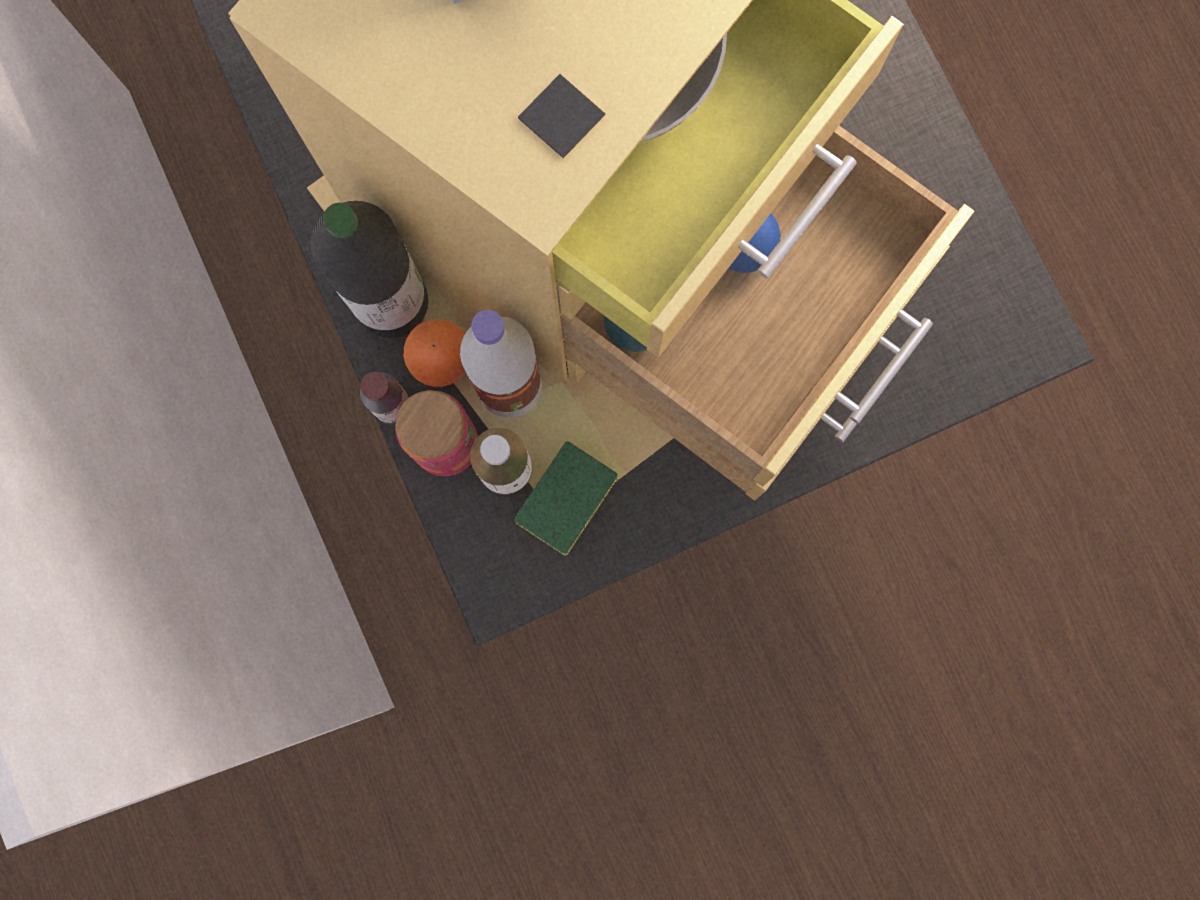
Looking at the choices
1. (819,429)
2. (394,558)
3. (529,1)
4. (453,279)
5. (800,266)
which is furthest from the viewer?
(394,558)

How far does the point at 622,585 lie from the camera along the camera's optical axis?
240.6 cm

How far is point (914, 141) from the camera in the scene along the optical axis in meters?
1.557

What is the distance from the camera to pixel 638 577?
2408 mm

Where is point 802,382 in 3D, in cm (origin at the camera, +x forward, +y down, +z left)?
(129.6, -6.8, -20.3)

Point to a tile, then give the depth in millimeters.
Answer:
(561, 115), 1011 millimeters

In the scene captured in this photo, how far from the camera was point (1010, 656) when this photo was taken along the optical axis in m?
2.388

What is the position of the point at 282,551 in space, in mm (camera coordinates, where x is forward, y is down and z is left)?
(2027, 160, 499)

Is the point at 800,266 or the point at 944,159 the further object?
the point at 944,159

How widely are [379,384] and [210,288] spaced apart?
119.7 centimetres

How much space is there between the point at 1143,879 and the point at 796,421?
159.1 centimetres

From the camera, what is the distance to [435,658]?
238.7cm

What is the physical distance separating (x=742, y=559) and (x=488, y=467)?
1135 millimetres

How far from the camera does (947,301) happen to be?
5.018 feet

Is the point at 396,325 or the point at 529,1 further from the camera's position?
the point at 396,325

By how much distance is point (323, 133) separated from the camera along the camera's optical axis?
1.179 metres

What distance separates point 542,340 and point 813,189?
0.320 m

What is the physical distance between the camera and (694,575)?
94.83 inches
